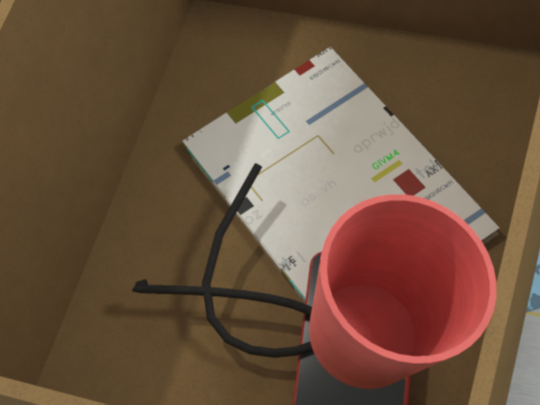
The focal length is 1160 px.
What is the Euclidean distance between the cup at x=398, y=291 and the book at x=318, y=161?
237 mm
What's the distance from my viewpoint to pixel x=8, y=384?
517 mm
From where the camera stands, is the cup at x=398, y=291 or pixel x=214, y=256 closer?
the cup at x=398, y=291
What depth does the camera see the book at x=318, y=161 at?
798 mm
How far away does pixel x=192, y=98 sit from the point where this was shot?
850 mm
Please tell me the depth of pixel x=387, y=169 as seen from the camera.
787 mm
